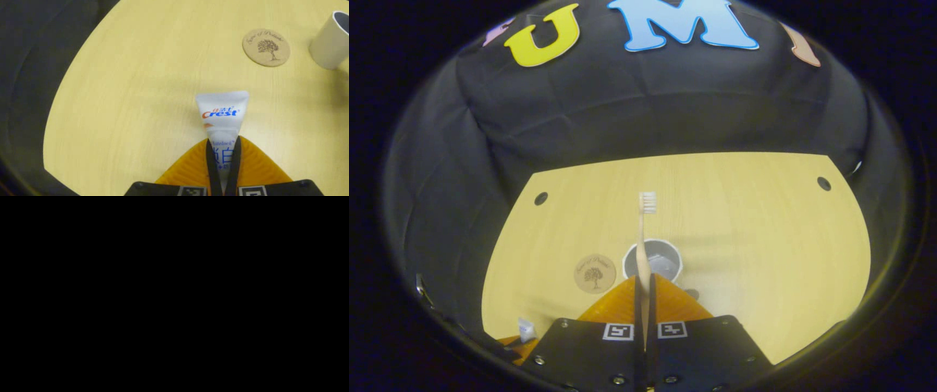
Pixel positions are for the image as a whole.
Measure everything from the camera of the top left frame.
depth of the tree near (266,47)
[centimeters] A rough figure will do. Say it as you would aloud. -> Twenty-five centimetres.
Please report the distance between the lens and the pale wooden desktop near (150,87). [centimeters] A rough figure will do. Say it as you would aloud. -> Twenty-six centimetres.
From the camera, how far is the spot at pixel (138,134), in centimeters? A rough figure will do. Say it as you would aloud. -> Twenty-four centimetres.
Is it the spot at pixel (174,141) or the spot at pixel (112,84) that's closer to the camera? -> The spot at pixel (174,141).
Which is nearer to us in this shot, the spot at pixel (282,33) or the white toothpaste tube near (223,116)? -> The white toothpaste tube near (223,116).
camera to the spot at pixel (254,188) distance pls
[centimeters] A rough figure will do. Say it as you would aloud. -> Seven centimetres.
